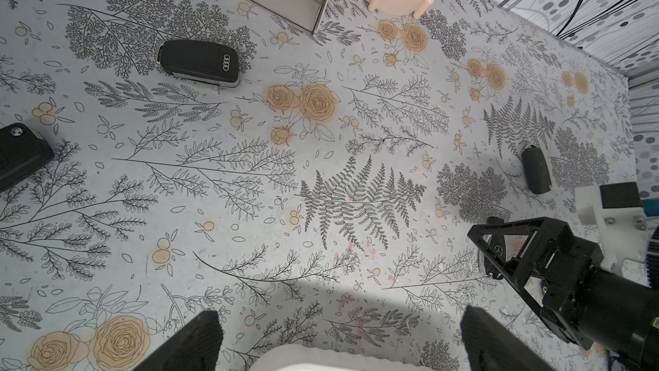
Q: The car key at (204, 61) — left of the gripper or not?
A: yep
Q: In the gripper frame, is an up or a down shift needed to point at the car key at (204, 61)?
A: up
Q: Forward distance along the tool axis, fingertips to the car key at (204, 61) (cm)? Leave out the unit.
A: 19.1
